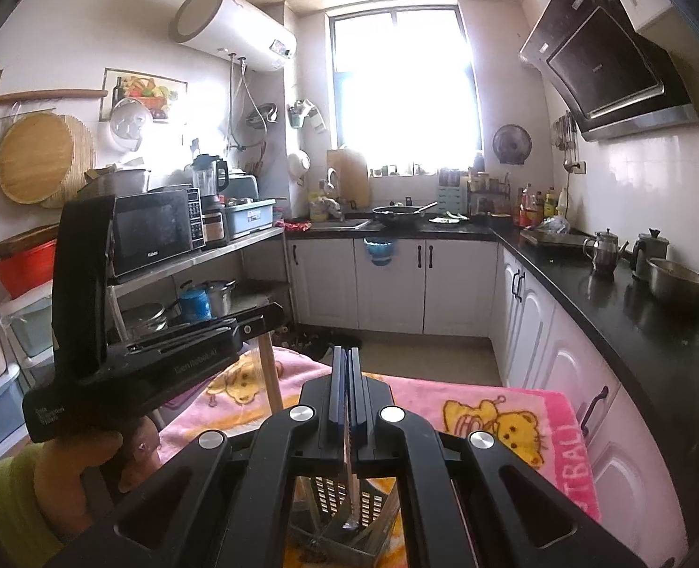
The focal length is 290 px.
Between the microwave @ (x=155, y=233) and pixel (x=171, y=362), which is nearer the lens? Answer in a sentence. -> Measured from the camera, the closer of pixel (x=171, y=362) and the microwave @ (x=155, y=233) is pixel (x=171, y=362).
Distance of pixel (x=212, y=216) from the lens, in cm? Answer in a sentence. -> The z-distance from the camera to pixel (x=212, y=216) is 117.0 cm.
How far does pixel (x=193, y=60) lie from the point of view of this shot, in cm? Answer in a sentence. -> From the viewpoint of this photo, pixel (x=193, y=60) is 115.5 cm away.
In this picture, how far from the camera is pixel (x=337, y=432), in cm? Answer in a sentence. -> Pixel (x=337, y=432) lies at roughly 7.5 cm from the camera.
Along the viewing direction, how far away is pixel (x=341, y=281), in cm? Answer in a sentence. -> The z-distance from the camera to pixel (x=341, y=281) is 175.6 cm.
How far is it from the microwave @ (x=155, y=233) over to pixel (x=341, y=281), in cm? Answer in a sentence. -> The straight-line distance between the microwave @ (x=155, y=233) and pixel (x=341, y=281) is 111.6 cm.
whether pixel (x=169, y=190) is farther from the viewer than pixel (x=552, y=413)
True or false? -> True.
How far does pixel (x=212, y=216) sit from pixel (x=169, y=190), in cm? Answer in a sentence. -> The direct distance between pixel (x=169, y=190) and pixel (x=212, y=216) works out to 28.1 cm.
